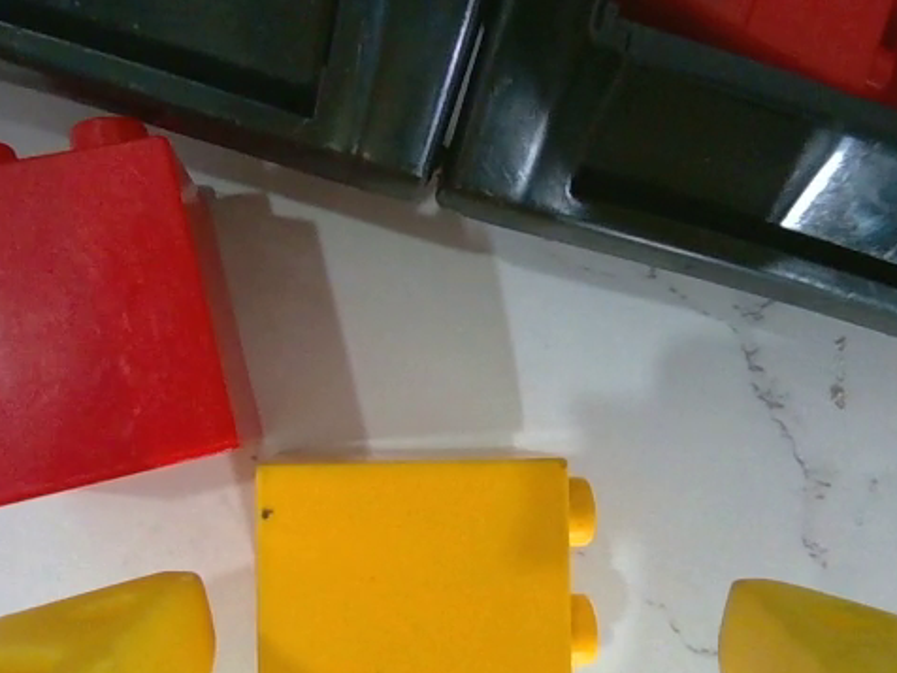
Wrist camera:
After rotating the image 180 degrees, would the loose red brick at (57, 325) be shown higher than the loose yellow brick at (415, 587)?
no

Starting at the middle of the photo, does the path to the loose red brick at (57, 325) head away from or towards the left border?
towards

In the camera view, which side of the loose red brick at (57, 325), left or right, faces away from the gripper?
left

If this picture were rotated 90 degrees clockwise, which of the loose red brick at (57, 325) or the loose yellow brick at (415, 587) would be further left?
the loose yellow brick

